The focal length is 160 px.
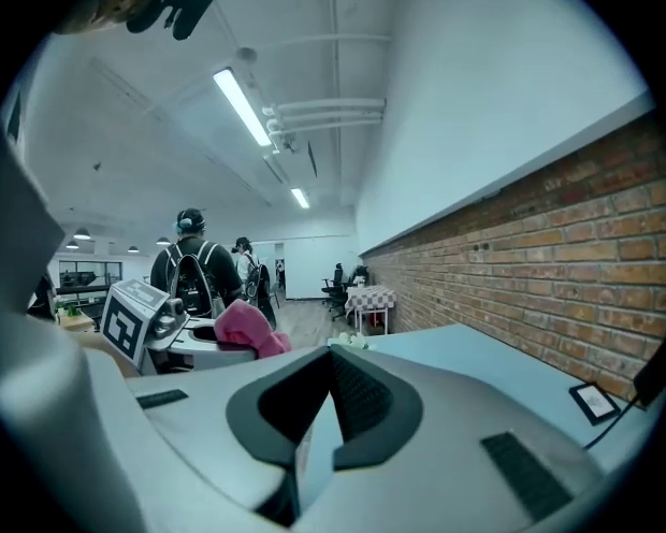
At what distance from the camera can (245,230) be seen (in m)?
5.187

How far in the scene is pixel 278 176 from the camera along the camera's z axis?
8.691 ft

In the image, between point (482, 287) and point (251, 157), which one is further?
point (251, 157)

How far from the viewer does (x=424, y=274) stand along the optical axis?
50.84 inches

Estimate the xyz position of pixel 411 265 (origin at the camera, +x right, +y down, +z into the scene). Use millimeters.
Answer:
(802, -3, 1544)

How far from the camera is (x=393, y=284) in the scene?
2.135 meters

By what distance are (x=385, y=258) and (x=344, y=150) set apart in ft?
6.579

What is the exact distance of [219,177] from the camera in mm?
3143

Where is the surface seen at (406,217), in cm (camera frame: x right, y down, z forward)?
(62.5, -41.3, 126.6)

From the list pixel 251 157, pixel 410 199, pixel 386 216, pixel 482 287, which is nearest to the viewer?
pixel 482 287

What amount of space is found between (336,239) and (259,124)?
3855 mm

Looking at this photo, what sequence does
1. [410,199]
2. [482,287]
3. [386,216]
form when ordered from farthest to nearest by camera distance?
[386,216] → [410,199] → [482,287]

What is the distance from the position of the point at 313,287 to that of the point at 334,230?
1956mm

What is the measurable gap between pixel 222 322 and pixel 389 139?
6.327 ft

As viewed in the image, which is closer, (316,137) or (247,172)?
(316,137)

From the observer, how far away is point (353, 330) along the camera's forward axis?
8.752 ft

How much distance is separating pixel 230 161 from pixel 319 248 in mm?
3396

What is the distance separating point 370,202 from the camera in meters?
2.644

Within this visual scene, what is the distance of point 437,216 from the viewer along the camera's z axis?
0.893 m

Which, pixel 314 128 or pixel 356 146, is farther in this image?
pixel 356 146

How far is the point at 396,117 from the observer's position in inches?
41.45

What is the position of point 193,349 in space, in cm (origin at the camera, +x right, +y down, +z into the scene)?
(-15.7, 9.5, 13.8)

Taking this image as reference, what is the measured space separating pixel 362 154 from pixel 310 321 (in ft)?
11.214
